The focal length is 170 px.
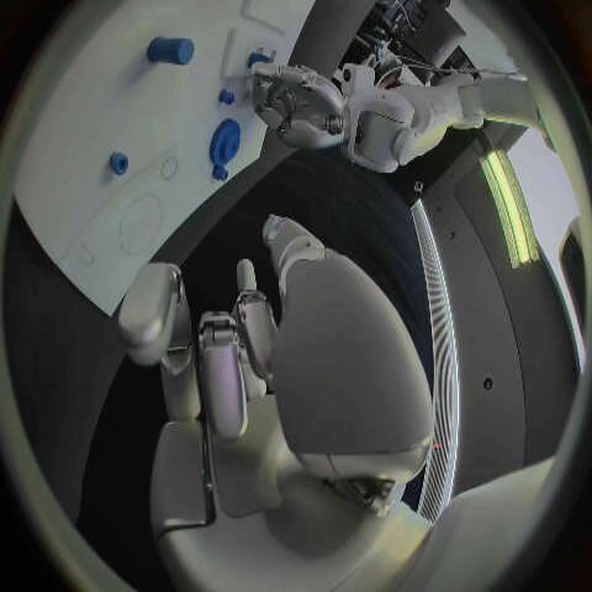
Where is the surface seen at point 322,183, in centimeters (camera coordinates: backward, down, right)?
(-120.2, -71.4, 25.5)

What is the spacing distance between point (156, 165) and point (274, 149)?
0.39m

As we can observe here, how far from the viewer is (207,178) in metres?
0.23

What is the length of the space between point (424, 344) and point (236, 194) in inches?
61.57

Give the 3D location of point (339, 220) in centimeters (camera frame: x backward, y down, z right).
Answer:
(-111.7, -43.0, 35.1)

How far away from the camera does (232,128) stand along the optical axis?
18.8 centimetres

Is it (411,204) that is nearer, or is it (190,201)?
(190,201)

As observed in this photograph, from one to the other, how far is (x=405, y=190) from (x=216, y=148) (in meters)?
2.90

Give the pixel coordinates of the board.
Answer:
(74,137)

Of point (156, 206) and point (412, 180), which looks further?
point (412, 180)

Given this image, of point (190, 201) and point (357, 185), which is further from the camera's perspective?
point (357, 185)

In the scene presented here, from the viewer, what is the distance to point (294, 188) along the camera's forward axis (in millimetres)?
1035

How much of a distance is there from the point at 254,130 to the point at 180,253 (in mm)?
239

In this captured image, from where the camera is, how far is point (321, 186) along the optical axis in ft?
3.86

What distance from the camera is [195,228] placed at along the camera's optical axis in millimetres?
281

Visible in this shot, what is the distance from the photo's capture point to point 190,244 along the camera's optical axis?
295 millimetres

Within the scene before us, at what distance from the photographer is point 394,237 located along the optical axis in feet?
4.70

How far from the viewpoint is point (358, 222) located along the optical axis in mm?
1215
